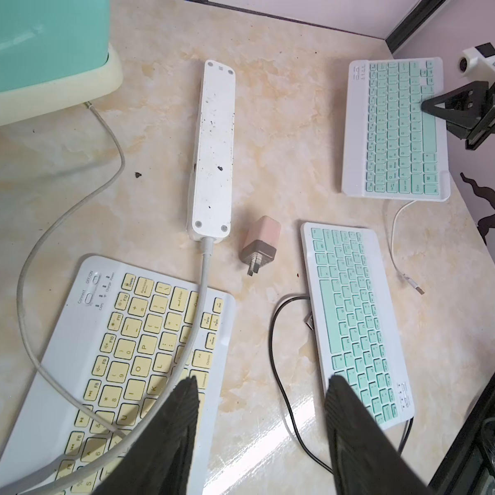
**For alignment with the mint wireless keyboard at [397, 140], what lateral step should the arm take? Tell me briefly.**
21.6cm to the right, approximately.

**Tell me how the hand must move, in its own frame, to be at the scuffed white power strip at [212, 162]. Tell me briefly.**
It's 5.1cm to the left, 1.9cm up and 25.0cm forward.

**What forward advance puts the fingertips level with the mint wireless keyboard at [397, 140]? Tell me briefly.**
Still 38.6cm.

